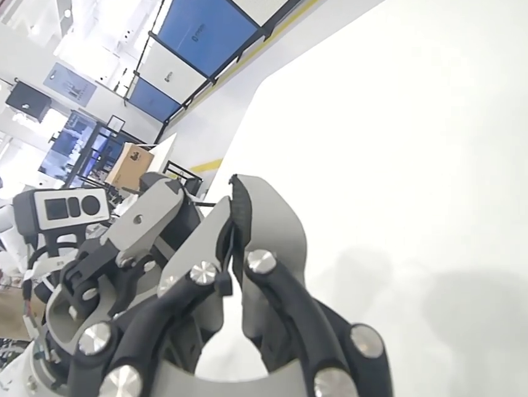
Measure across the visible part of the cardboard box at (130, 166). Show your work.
Real span: about 27.7 cm
Edge pixels: (120, 188), (140, 147)
Span in the image = sqrt((140 - 120)^2 + (188 - 147)^2) = 46 px
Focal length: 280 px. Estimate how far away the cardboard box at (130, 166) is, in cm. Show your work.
Depth = focal length * real span / span in the image = 280 * 27.7 / 46 = 168.6 cm
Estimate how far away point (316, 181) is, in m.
0.35
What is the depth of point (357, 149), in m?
0.32
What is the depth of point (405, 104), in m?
0.29
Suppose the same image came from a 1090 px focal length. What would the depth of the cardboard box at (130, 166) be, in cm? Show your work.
Depth = focal length * real span / span in the image = 1090 * 27.7 / 46 = 656.4 cm
